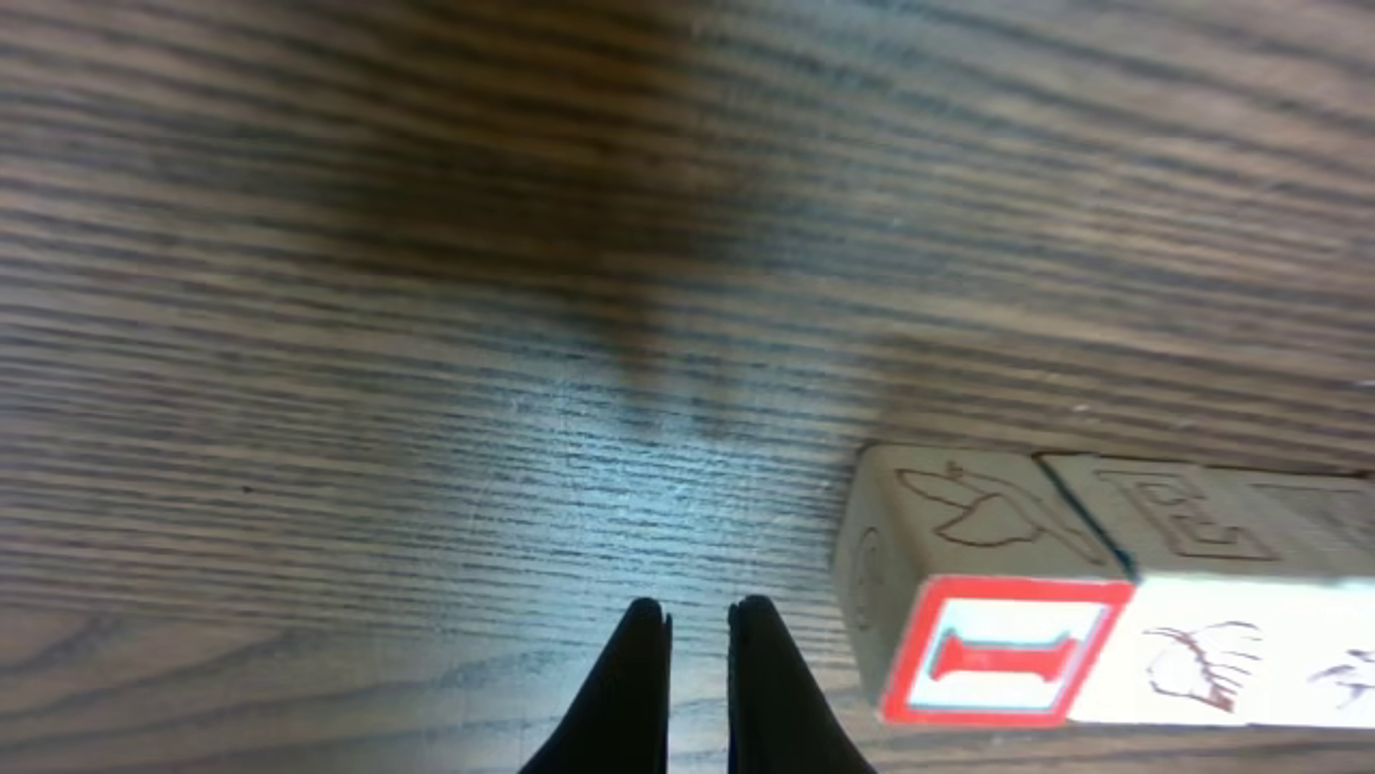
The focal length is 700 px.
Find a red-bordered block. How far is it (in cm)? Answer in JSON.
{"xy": [1004, 637], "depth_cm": 9.4}
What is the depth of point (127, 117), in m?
0.086
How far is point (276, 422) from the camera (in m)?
0.108
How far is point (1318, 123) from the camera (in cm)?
9.3
